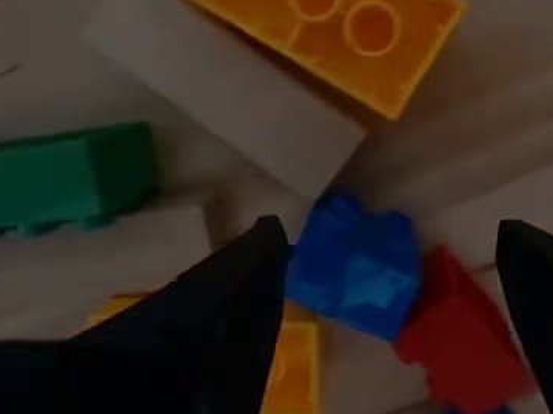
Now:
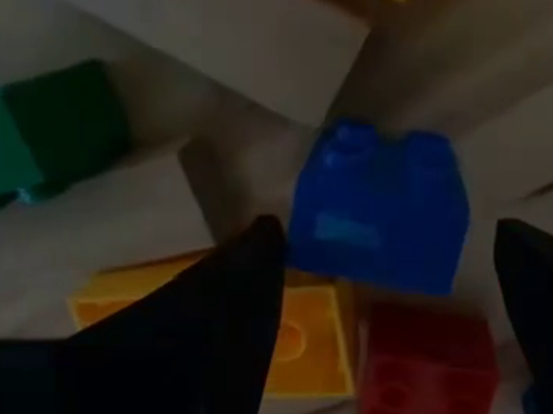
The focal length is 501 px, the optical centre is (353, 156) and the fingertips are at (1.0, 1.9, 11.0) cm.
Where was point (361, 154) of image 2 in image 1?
[348, 221]
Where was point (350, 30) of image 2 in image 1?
[351, 132]
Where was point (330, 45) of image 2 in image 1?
[336, 141]
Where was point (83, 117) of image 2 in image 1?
[132, 167]
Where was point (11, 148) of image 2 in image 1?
[81, 187]
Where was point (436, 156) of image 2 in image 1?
[402, 231]
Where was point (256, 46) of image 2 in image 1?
[280, 134]
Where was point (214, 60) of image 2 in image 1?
[246, 139]
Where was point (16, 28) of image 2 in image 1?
[84, 88]
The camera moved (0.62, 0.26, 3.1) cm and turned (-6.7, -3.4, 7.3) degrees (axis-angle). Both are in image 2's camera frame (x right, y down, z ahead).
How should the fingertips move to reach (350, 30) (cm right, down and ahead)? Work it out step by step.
Match in image 1: (351, 132)
Lens distortion: small
Without the rotation = (351, 132) rotated by (6.7, 3.4, -7.3) degrees = (374, 71)
Parallax in y = 71 - 30 = 41 px
Pixels from centre = 71 - 156 = -85 px
Depth = (focal length * move down - pixels from centre * move ahead) / parallax = (501 * 0.26 - (-85) * 3.1) / 41 = (130.26 - (-263.5)) / 41 = 393.76 / 41 = 9.6 cm
Right of the camera = (x - centre x) * depth / focal length = (350 - 353) * 9.6 / 501 = -0.1 cm
Down from the camera = (y - centre y) * depth / focal length = (30 - 156) * 9.6 / 501 = -2.4 cm
From the fingertips = (right, down, depth) - fingertips = (-0.1, -2.4, 9.6) - (1.0, 1.9, 11.0) = (-1.1, -4.3, -1.4) cm
Between the fingers? no
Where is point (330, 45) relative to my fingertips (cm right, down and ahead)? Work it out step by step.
Match in image 1: (336, 141)
Lens distortion: small
Without the rotation = (336, 141) rotated by (6.7, 3.4, -7.3) degrees = (360, 82)
Parallax in y = 82 - 45 = 37 px
Pixels from centre = 82 - 156 = -74 px
Depth = (focal length * move down - pixels from centre * move ahead) / parallax = (501 * 0.26 - (-74) * 3.1) / 37 = (130.26 - (-229.4)) / 37 = 359.66 / 37 = 9.7 cm
Right of the camera = (x - centre x) * depth / focal length = (330 - 353) * 9.7 / 501 = -0.4 cm
Down from the camera = (y - centre y) * depth / focal length = (45 - 156) * 9.7 / 501 = -2.1 cm
From the fingertips = (right, down, depth) - fingertips = (-0.4, -2.1, 9.7) - (1.0, 1.9, 11.0) = (-1.4, -4.0, -1.3) cm
Between the fingers? no
